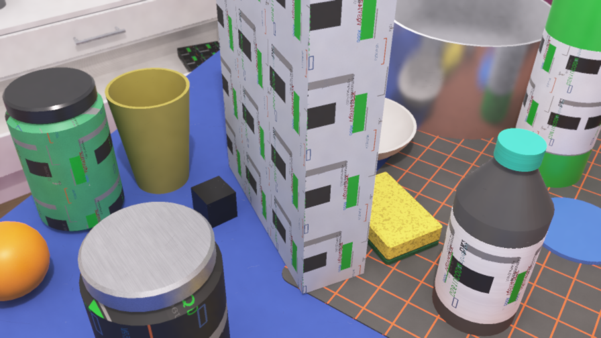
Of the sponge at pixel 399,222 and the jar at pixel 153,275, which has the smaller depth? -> The jar
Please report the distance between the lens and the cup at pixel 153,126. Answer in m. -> 0.506 metres
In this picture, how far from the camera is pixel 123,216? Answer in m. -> 0.333 metres
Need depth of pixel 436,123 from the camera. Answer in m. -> 0.641 metres
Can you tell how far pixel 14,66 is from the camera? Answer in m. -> 1.377 metres
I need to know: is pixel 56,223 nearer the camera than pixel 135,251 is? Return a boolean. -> False
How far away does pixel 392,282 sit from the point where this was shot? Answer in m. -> 0.476 metres
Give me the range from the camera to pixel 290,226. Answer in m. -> 0.450 metres
